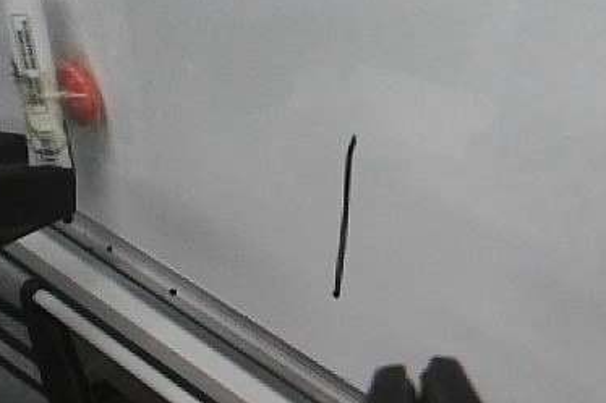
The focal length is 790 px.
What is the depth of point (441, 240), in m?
0.265
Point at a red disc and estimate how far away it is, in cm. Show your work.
Location: (81, 102)
Opposite edges: (73, 64), (88, 123)
Size in the image = sqrt((88 - 73)^2 + (123 - 64)^2) = 61 px
True size ≈ 2.6 cm
Depth = focal length * true size / size in the image = 790 * 2.6 / 61 = 33.7 cm
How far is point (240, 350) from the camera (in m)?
0.384
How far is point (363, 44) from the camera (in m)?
0.244
